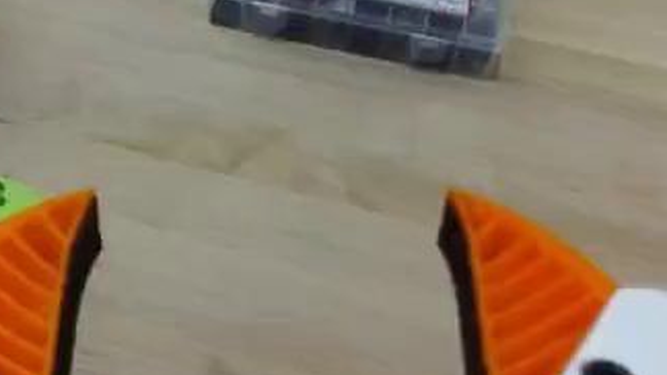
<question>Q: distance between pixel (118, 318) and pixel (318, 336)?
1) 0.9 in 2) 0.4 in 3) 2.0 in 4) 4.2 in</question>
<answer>4</answer>
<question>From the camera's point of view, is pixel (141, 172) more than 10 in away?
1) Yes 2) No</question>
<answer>1</answer>
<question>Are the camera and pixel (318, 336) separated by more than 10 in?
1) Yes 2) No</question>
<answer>1</answer>
